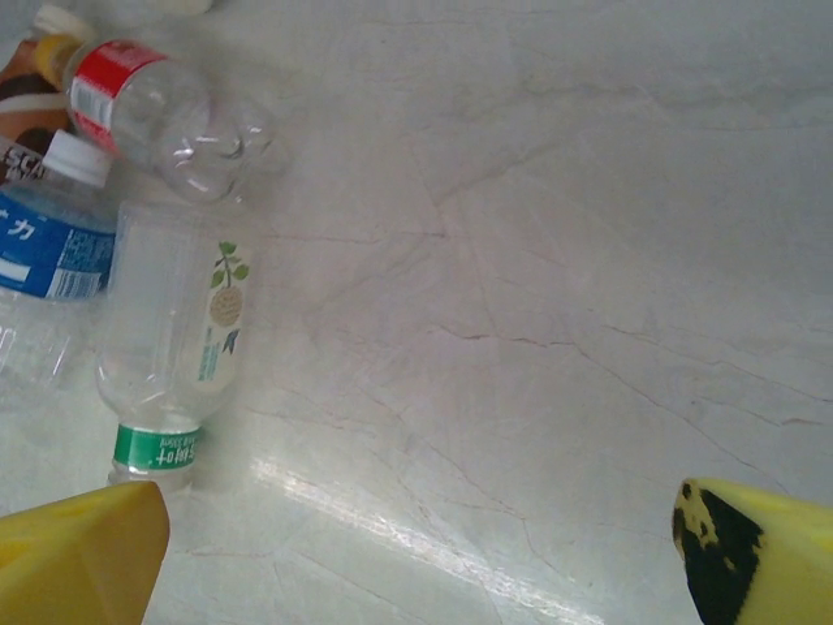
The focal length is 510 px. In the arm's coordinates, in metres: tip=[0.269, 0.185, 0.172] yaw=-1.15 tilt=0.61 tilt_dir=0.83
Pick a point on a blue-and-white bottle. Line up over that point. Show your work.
Blue-and-white bottle: at (52, 241)
Where the gripper would land: (505, 415)
Error right in the image: about -0.233 m
Error up in the image: about 0.091 m
Image right, in the arm's axes = (cos(yaw), sin(yaw)) = (cos(-1.15), sin(-1.15)) = (0.408, -0.913)
Image up, in the arm's axes = (-sin(yaw), cos(yaw)) = (0.913, 0.408)
Move = error right * image right + error up * image up = -0.233 * (0.408, -0.913) + 0.091 * (0.913, 0.408) = (-0.012, 0.250) m
Target = tip + move = (0.269, 0.185) + (-0.012, 0.250) = (0.257, 0.435) m
Length of the move = sqrt((-0.012)^2 + 0.250^2) = 0.250 m
Lined up before the move (within 0.02 m)? 0.250 >= 0.02, so no
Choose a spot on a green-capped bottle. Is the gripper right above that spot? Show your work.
Green-capped bottle: at (169, 352)
Where the gripper would land: (505, 415)
Error right in the image: about -0.154 m
Error up in the image: about 0.031 m
Image right, in the arm's axes = (cos(yaw), sin(yaw)) = (cos(-1.15), sin(-1.15)) = (0.408, -0.913)
Image up, in the arm's axes = (-sin(yaw), cos(yaw)) = (0.913, 0.408)
Move = error right * image right + error up * image up = -0.154 * (0.408, -0.913) + 0.031 * (0.913, 0.408) = (-0.035, 0.153) m
Target = tip + move = (0.269, 0.185) + (-0.035, 0.153) = (0.234, 0.338) m
Length of the move = sqrt((-0.035)^2 + 0.153^2) = 0.157 m
Lined up (within 0.02 m)? 0.157 >= 0.02, so no
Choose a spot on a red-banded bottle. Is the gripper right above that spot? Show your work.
Red-banded bottle: at (143, 98)
Where the gripper would land: (505, 415)
Error right in the image: about -0.167 m
Error up in the image: about 0.156 m
Image right, in the arm's axes = (cos(yaw), sin(yaw)) = (cos(-1.15), sin(-1.15)) = (0.408, -0.913)
Image up, in the arm's axes = (-sin(yaw), cos(yaw)) = (0.913, 0.408)
Move = error right * image right + error up * image up = -0.167 * (0.408, -0.913) + 0.156 * (0.913, 0.408) = (0.074, 0.216) m
Target = tip + move = (0.269, 0.185) + (0.074, 0.216) = (0.343, 0.401) m
Length of the move = sqrt(0.074^2 + 0.216^2) = 0.228 m
Lined up (within 0.02 m)? 0.228 >= 0.02, so no
